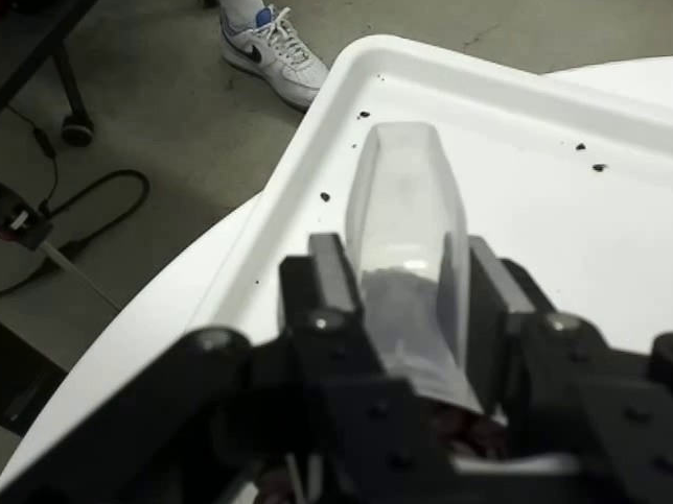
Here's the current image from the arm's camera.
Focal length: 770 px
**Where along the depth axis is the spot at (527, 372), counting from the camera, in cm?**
approx. 12.4 centimetres

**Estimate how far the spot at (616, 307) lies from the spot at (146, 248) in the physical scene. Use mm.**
approx. 1064 millimetres

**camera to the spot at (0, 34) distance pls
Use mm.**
approx. 463 millimetres

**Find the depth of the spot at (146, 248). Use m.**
approx. 1.387 metres

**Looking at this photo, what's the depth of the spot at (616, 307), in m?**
approx. 0.450 metres

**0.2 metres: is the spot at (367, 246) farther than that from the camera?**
no

